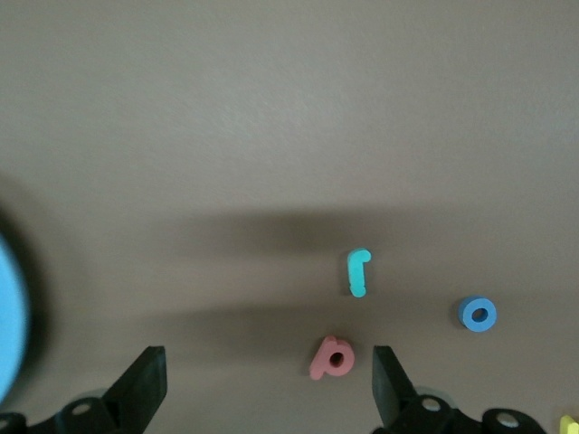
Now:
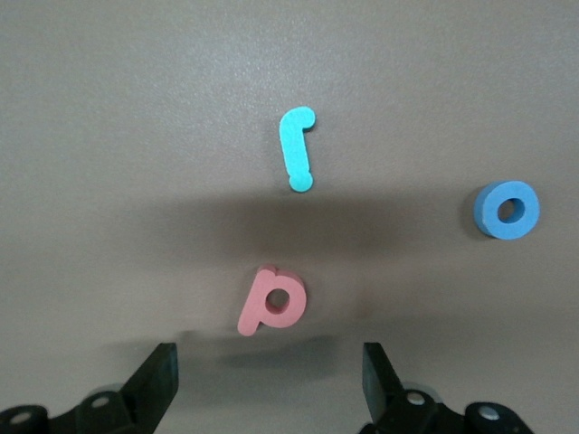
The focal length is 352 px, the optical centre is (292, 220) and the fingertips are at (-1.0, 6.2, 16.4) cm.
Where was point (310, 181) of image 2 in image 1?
[364, 291]
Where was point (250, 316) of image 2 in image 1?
[318, 367]
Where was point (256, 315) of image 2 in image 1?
[322, 367]
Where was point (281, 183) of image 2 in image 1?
[346, 290]
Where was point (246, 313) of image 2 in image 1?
[316, 365]
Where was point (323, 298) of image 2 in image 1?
[364, 359]
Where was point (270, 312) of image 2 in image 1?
[331, 366]
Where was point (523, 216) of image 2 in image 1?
[486, 319]
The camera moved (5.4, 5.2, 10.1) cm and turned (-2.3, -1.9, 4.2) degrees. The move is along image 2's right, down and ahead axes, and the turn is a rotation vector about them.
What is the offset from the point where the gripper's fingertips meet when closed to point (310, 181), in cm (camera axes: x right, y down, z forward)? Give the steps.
Match in image 1: (364, 291)
Lens distortion: small
Corrected for the turn = (364, 291) rotated by (2.3, 1.9, -4.2) degrees = (380, 271)
Parallax in y = 271 - 181 = 90 px
Pixels from centre = 271 - 220 = 51 px
Depth = (focal length * move down - pixels from centre * move ahead) / parallax = (352 * 5.2 - 51 * 10.1) / 90 = (1830.4 - 515.1) / 90 = 1315.3 / 90 = 14.6 cm
Right of the camera = (x - centre x) * depth / focal length = (310 - 292) * 14.6 / 352 = 0.7 cm
Down from the camera = (y - centre y) * depth / focal length = (181 - 220) * 14.6 / 352 = -1.6 cm
Offset = (right, down, depth) - fingertips = (0.7, -1.6, 14.6) - (-1.0, 6.2, 16.4) = (1.7, -7.8, -1.8) cm
Between the fingers? no
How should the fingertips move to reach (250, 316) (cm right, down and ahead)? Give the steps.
Match in image 1: (318, 367)
Lens distortion: small
Corrected for the turn = (318, 367) rotated by (2.3, 1.9, -4.2) degrees = (339, 348)
Parallax in x = 339 - 250 = 89 px
Pixels from centre = 339 - 292 = 47 px
Depth = (focal length * move right - pixels from centre * move ahead) / parallax = (352 * 5.4 - 47 * 10.1) / 89 = (1900.8 - 474.7) / 89 = 1426.1 / 89 = 16.0 cm
Right of the camera = (x - centre x) * depth / focal length = (250 - 292) * 16.0 / 352 = -1.9 cm
Down from the camera = (y - centre y) * depth / focal length = (316 - 220) * 16.0 / 352 = 4.4 cm
Offset = (right, down, depth) - fingertips = (-1.9, 4.4, 16.0) - (-1.0, 6.2, 16.4) = (-0.9, -1.8, -0.4) cm
Between the fingers? no
